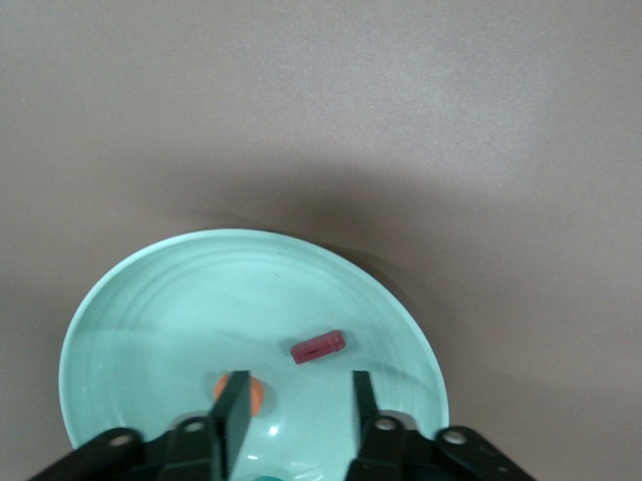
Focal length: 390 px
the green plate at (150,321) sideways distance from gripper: left by 0.081 m
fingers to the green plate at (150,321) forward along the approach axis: 0.042 m
